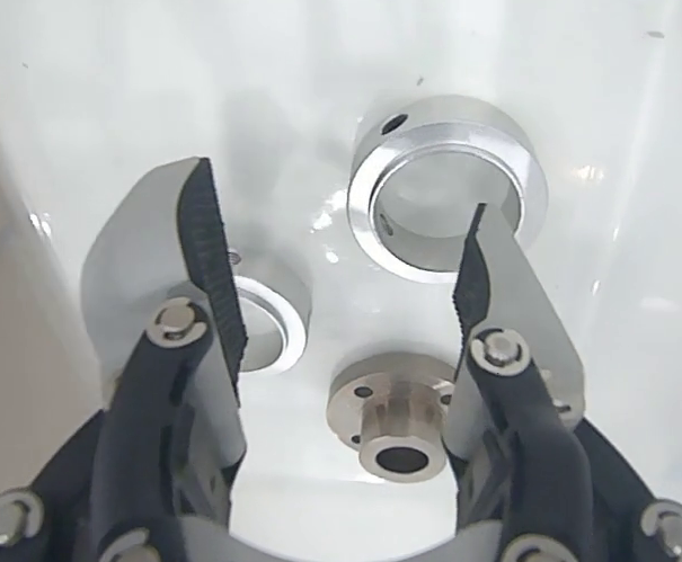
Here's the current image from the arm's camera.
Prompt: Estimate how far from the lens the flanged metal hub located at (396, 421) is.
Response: Its depth is about 18.3 cm.

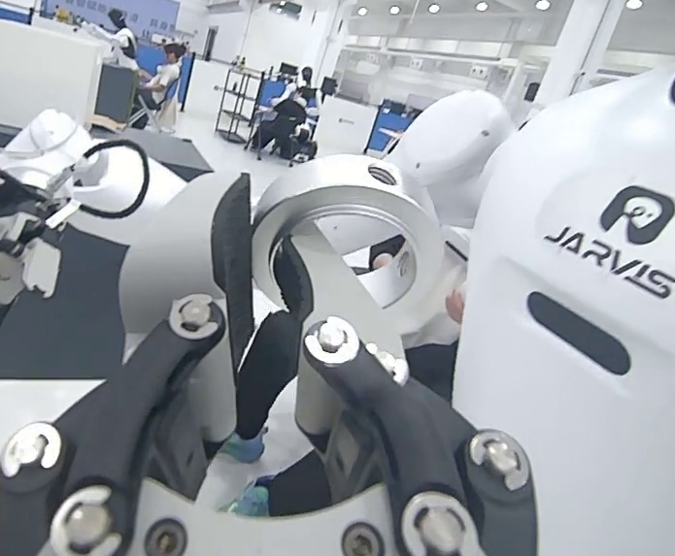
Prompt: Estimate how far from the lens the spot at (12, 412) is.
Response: Its depth is about 57.3 cm.

